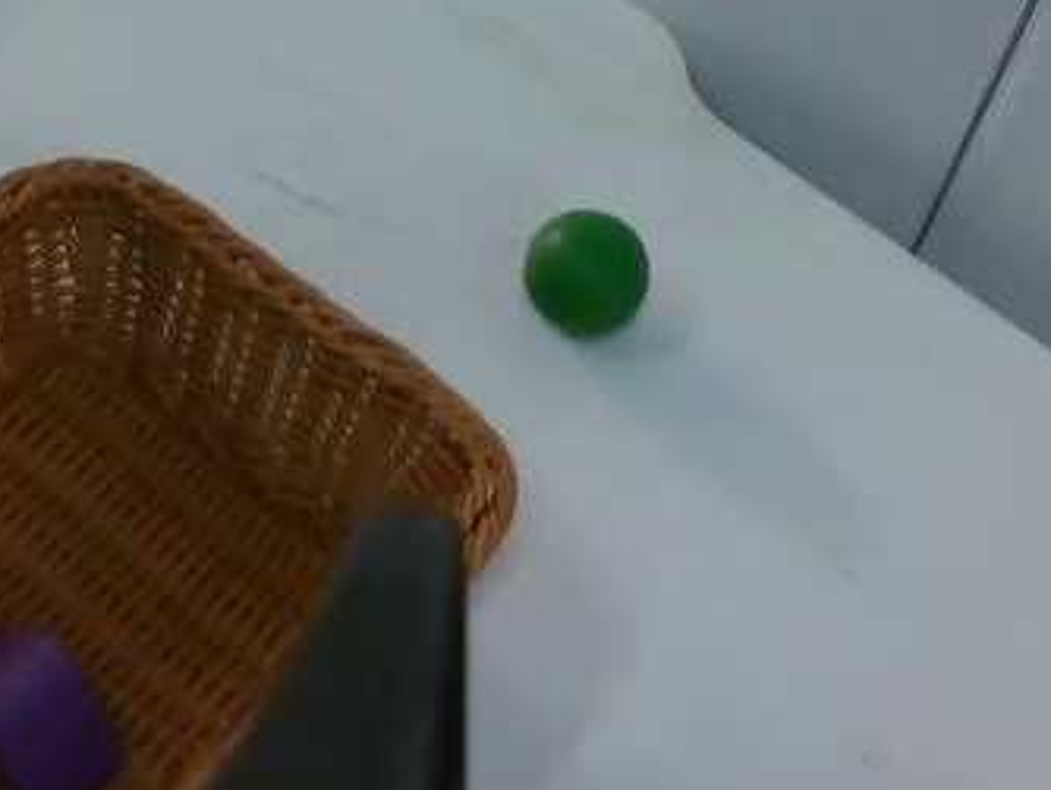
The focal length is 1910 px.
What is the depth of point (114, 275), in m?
0.629
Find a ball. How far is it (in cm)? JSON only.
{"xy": [583, 272], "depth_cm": 66.8}
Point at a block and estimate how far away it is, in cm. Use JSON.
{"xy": [20, 712], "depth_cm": 51.4}
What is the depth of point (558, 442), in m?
0.650
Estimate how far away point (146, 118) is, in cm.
73.4
